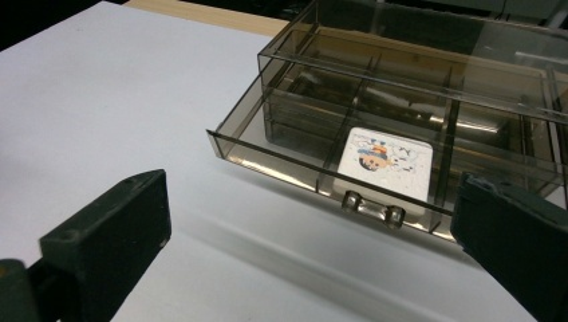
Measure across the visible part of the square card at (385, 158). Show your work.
True size ~ 5.6 cm
Endpoints: (346, 146), (429, 173)
Apparent size = sqrt((429 - 346)**2 + (173 - 146)**2) = 87 px
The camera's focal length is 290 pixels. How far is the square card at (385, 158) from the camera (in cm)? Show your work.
Depth = focal length * true size / apparent size = 290 * 5.6 / 87 = 18.7 cm
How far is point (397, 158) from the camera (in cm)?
19.6
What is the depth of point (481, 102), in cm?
18.5
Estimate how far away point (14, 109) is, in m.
0.359
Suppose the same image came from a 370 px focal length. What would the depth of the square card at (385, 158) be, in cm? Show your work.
Depth = focal length * true size / apparent size = 370 * 5.6 / 87 = 23.8 cm
